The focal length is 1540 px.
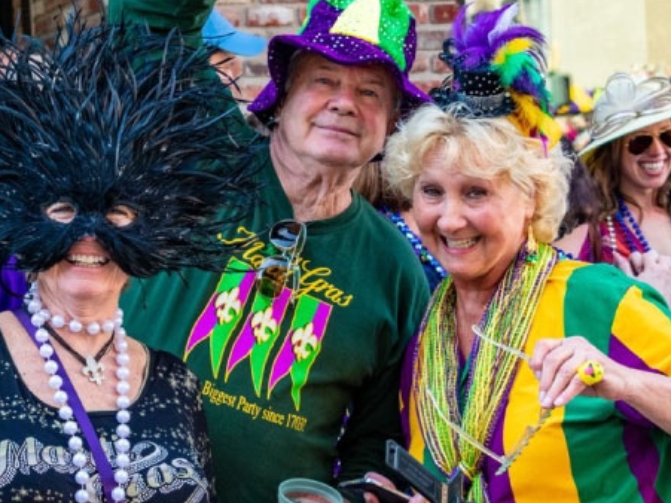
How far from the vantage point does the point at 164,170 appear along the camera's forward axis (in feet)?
9.74

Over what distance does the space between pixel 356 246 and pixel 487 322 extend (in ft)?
1.54

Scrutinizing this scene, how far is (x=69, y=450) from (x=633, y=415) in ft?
3.74

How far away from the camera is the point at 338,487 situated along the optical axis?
3422 millimetres

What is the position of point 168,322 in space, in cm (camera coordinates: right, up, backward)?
(-38, -16, -347)

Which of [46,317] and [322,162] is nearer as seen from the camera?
[46,317]

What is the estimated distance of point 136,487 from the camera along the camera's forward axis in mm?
2702

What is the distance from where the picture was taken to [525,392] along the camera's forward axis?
314cm

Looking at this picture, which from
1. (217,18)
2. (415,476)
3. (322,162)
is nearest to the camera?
(415,476)

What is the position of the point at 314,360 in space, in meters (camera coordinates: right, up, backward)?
(-0.05, -0.24, -3.41)

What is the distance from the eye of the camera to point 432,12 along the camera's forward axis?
21.3 feet

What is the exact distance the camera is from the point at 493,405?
3153 mm

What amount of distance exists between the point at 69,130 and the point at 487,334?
97 cm

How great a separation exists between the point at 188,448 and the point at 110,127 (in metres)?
0.62

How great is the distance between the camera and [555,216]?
3357 mm

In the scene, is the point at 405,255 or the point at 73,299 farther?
the point at 405,255

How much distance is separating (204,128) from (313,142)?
549mm

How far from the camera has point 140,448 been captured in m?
2.75

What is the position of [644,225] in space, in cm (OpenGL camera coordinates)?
(108, 9, -541)

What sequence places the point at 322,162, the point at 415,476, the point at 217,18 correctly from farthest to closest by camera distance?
1. the point at 217,18
2. the point at 322,162
3. the point at 415,476

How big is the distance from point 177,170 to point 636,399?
38.7 inches

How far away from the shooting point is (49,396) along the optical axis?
272 cm

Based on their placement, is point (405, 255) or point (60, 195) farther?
point (405, 255)
